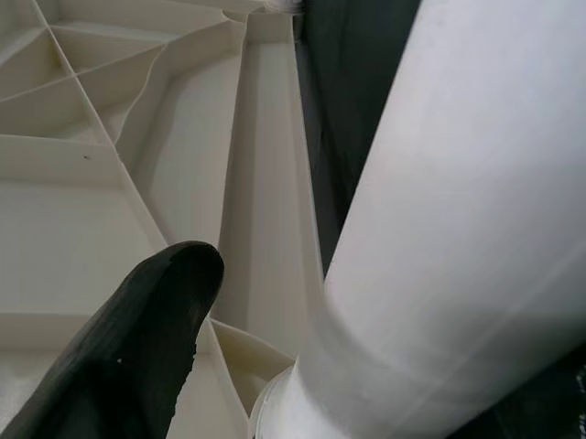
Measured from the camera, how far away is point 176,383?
7.3cm

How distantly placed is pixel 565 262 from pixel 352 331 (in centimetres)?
3.9

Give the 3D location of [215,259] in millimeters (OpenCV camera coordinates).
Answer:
(-20, 12, 97)

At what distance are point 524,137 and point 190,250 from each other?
0.070 m

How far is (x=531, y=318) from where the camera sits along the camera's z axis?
0.213ft

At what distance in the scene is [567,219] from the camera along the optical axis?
0.057 metres

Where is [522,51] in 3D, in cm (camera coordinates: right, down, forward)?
(3.3, -2.3, 5.4)

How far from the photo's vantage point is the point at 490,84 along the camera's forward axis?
5.7cm

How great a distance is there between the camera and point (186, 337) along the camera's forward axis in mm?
78

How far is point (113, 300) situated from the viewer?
0.067m

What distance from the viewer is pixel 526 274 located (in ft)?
0.204

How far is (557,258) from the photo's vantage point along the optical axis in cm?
6.0

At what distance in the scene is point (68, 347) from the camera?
61 mm

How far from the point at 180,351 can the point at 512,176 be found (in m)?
0.068

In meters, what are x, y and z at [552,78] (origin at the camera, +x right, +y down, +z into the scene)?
(0.037, -0.019, 0.053)
